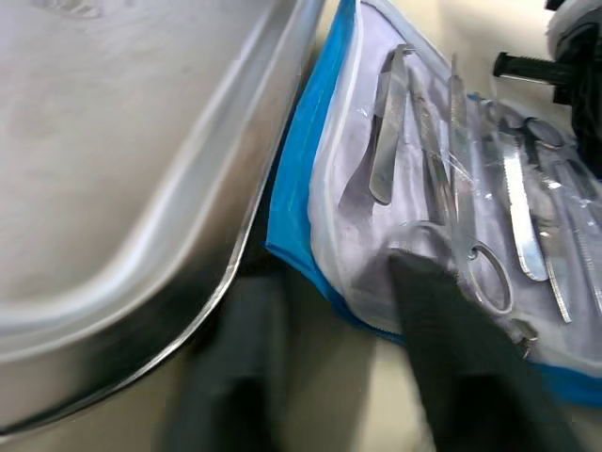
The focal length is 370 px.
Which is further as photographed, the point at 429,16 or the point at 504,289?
the point at 429,16

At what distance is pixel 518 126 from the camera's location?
0.586 feet

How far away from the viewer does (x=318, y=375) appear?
3.82 inches

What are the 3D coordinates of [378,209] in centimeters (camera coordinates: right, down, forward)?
(2.2, -0.4, 10.6)

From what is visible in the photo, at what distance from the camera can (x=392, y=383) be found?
103mm

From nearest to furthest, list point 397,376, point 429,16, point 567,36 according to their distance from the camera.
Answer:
point 397,376
point 567,36
point 429,16

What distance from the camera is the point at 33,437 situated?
0.07 metres

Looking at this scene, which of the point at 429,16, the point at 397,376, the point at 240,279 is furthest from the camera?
the point at 429,16

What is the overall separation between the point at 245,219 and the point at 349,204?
2.8 cm

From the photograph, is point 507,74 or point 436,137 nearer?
point 436,137

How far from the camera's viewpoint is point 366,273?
93 mm

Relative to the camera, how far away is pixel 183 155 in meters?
0.12

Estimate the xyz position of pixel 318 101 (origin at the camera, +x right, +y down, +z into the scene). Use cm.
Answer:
(0.5, -3.6, 10.7)

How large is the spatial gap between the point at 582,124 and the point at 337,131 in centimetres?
16.0

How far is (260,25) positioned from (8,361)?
17.0cm

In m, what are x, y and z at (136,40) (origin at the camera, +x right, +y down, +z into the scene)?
(-0.071, -0.079, 0.156)

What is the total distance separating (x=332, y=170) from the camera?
0.10m

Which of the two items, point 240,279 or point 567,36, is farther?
point 567,36

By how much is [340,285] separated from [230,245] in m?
0.03

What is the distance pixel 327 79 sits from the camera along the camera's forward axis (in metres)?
0.11

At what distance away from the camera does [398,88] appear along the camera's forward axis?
0.458 feet

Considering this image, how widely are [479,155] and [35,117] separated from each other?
0.527 ft

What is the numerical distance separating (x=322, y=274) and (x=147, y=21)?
154mm
